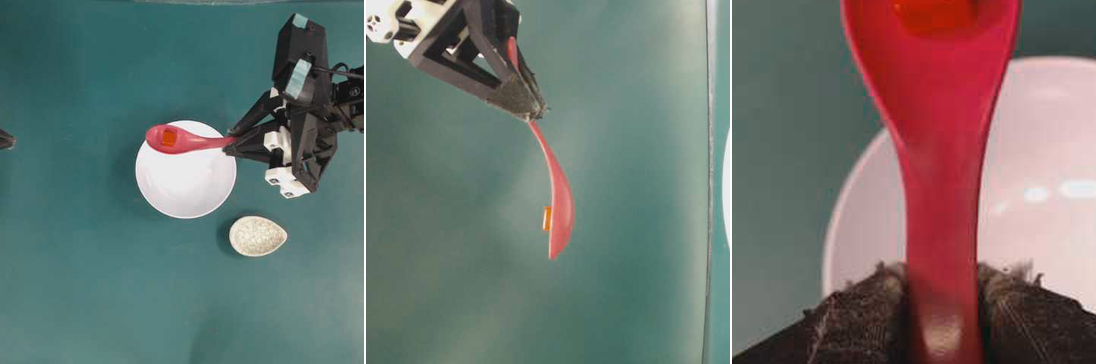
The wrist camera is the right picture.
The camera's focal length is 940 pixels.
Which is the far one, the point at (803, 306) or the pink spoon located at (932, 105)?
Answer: The point at (803, 306)
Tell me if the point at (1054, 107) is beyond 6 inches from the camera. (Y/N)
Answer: Y
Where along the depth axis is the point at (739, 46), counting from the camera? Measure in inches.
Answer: ~18.5 inches
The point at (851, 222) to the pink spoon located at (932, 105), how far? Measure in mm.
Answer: ~201 millimetres
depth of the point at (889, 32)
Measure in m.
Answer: ~0.161 metres
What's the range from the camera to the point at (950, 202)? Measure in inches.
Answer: ~6.0 inches
